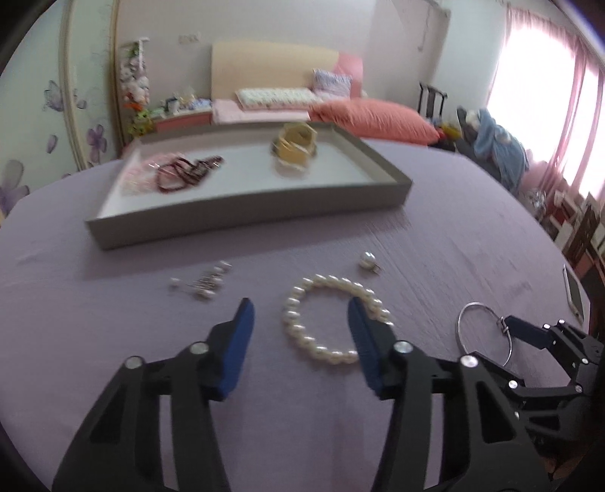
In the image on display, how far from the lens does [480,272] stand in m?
0.20

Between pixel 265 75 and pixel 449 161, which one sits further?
pixel 265 75

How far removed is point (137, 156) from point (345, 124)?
106.7 cm

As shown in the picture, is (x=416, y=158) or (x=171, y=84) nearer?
(x=416, y=158)

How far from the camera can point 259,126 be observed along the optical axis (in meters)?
0.33

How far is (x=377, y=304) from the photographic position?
0.15 metres

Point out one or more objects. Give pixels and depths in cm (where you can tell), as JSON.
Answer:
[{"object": "tray", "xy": [242, 211], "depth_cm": 18.2}, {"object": "pearl bracelet", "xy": [335, 320]}]

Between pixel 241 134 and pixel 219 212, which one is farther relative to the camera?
pixel 241 134

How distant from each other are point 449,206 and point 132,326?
381mm

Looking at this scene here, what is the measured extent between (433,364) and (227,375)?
0.07 metres

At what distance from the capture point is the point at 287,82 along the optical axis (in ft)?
5.71

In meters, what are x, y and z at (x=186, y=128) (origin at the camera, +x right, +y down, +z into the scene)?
(-0.172, -0.177, 0.284)

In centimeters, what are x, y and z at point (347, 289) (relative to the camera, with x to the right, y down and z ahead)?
(3.3, 3.0, 16.2)

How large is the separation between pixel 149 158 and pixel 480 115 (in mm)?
2322

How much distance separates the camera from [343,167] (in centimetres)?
30.2

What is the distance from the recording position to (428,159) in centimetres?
41.5

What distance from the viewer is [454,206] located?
0.947ft

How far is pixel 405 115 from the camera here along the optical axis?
1.13 m
